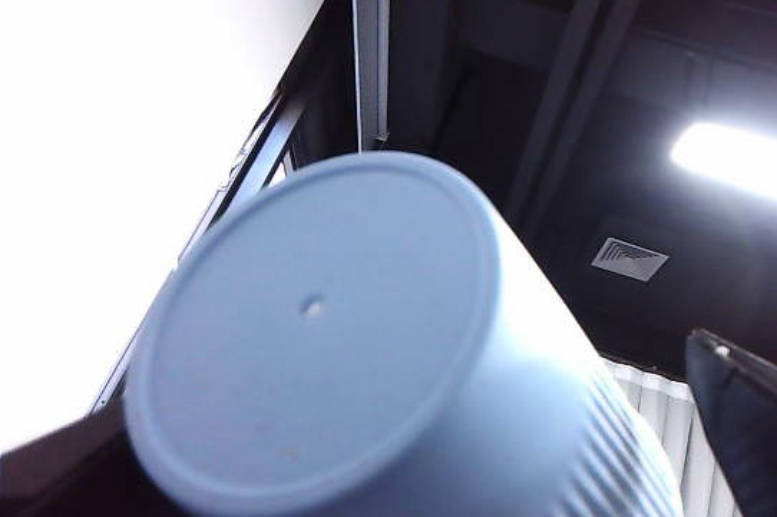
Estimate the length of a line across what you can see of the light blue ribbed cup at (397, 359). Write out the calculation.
Actual size ≈ 6.5 cm
Edges: (131, 359), (601, 359)
Size in the image = 601 - 131 = 470 px
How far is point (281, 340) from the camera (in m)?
0.08
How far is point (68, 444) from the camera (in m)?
0.09
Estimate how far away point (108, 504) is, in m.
0.08
